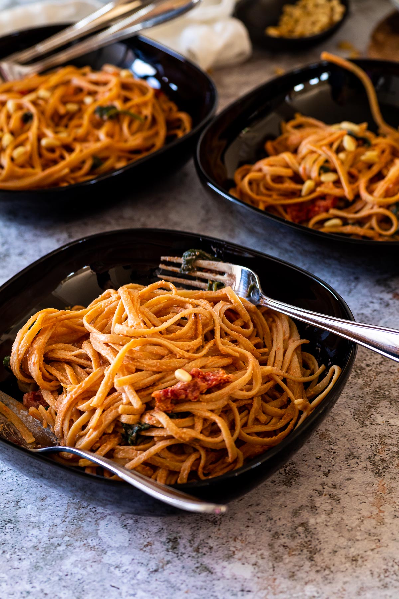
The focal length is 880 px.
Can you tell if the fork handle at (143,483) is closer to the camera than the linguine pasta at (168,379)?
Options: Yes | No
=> Yes
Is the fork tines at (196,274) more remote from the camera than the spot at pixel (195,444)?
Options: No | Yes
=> Yes
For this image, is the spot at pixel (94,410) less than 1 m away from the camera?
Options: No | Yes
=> Yes
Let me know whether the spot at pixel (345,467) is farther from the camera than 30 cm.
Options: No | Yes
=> Yes
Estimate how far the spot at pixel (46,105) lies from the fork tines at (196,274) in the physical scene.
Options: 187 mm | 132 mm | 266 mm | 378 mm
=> 266 mm
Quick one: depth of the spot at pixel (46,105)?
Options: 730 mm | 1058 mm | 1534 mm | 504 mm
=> 730 mm
